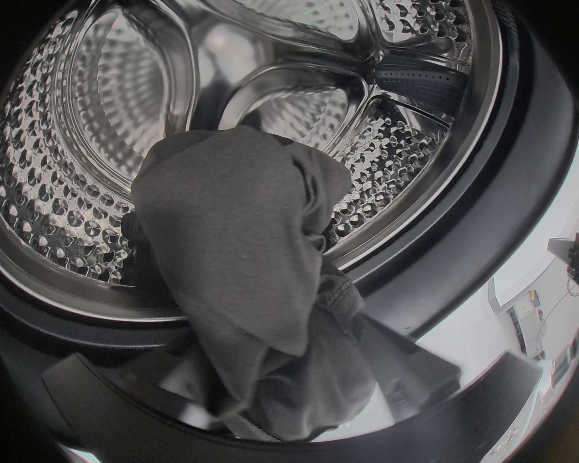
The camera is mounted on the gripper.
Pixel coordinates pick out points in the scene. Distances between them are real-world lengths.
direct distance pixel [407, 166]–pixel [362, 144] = 9.9 centimeters.
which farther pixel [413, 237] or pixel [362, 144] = Pixel [362, 144].
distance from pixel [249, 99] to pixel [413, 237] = 23.7 centimeters.
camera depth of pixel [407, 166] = 19.1 centimeters.
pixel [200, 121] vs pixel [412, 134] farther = Pixel [412, 134].
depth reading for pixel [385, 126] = 21.3 centimeters.
